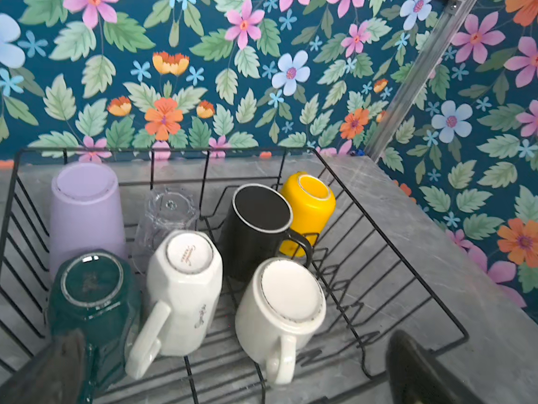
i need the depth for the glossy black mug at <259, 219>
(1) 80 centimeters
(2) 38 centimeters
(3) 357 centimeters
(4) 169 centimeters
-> (2) 38 centimeters
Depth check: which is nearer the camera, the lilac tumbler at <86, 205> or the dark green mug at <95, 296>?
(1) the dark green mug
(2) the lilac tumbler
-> (1) the dark green mug
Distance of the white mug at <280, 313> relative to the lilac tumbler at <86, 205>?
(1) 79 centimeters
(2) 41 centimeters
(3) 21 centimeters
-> (3) 21 centimeters
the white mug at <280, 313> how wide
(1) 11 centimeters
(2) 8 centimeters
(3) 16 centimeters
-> (2) 8 centimeters
